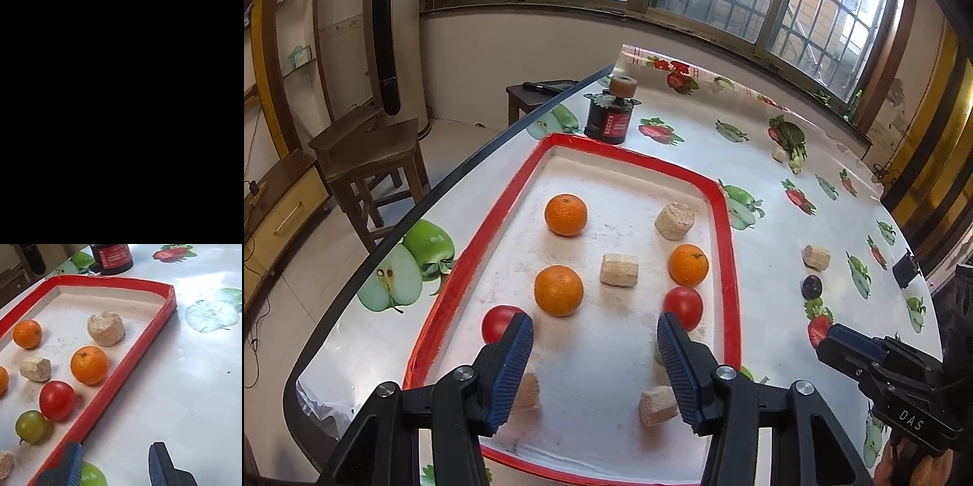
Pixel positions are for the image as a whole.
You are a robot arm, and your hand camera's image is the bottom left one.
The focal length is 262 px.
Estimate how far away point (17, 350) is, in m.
0.316
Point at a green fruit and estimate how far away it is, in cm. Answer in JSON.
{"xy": [31, 426], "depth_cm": 20.5}
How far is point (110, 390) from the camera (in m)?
0.206
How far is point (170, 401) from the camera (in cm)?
20.8
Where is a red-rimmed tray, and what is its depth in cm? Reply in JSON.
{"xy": [118, 367], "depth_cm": 20.8}
